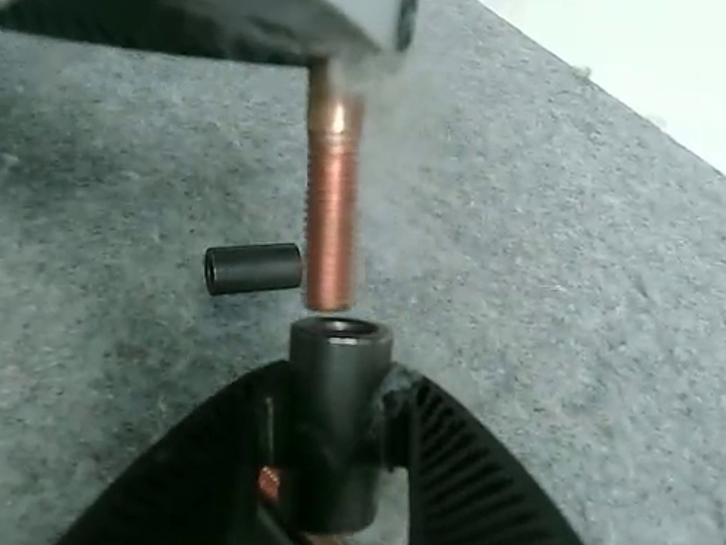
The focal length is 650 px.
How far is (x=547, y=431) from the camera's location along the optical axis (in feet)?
0.785

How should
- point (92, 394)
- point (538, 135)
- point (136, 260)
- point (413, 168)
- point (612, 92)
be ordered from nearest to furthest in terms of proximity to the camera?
point (92, 394) → point (136, 260) → point (413, 168) → point (538, 135) → point (612, 92)

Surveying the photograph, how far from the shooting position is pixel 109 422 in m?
0.196

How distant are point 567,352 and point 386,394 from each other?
0.170m

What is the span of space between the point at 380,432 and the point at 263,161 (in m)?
0.199

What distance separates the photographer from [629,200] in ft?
1.192

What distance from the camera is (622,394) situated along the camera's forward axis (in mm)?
262

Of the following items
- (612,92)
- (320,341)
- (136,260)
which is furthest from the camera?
(612,92)

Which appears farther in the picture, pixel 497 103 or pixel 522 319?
pixel 497 103

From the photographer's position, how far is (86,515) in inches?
3.24

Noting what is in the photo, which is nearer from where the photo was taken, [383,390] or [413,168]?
[383,390]

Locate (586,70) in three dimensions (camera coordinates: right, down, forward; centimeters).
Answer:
(15.7, -14.2, 45.5)

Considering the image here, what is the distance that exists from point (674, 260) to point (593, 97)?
5.89 inches

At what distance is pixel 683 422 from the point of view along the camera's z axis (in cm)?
26.2

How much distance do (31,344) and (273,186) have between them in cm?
11.9

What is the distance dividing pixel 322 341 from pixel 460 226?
0.649 ft

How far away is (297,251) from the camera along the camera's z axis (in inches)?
9.69

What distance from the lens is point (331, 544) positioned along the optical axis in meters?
0.183

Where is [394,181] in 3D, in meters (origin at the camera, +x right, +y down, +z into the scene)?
(0.015, -0.044, 0.313)

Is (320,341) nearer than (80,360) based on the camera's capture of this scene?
Yes

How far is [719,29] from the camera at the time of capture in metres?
0.393

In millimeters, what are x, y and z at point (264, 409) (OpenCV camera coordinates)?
(-17, 24, 114)

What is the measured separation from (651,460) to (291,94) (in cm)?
23.6
